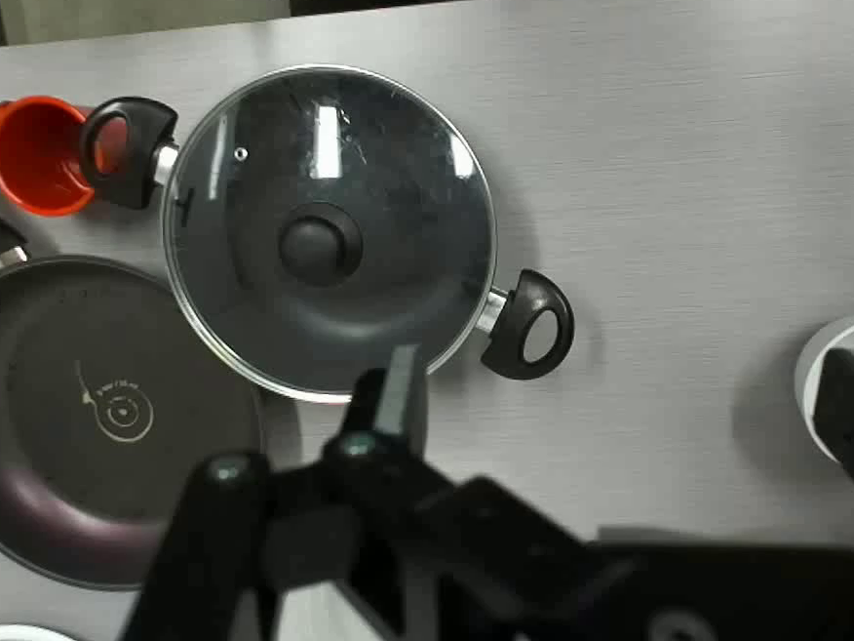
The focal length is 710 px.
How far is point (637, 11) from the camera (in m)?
0.571
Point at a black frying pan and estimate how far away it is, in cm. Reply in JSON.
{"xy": [83, 400], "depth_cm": 67.3}
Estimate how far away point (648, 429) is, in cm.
65.3
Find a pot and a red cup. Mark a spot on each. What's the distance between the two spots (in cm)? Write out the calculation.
Pot: pixel (326, 210), depth ≈ 47.8 cm
Red cup: pixel (31, 146), depth ≈ 58.8 cm
Gap in the image plane ≈ 27.4 cm
Depth gap = 58.8 - 47.8 = 11.0 cm
Straight-line distance = √(gap in the image plane² + depth gap²) = √(27.4² + 11.0²) = 29.5 cm
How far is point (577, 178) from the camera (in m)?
0.605
